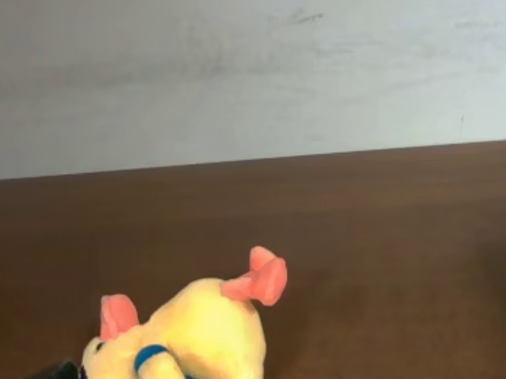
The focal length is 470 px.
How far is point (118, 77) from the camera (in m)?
0.583
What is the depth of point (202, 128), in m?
0.612
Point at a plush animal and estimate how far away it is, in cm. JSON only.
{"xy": [197, 347], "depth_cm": 28.3}
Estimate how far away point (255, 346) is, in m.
0.300
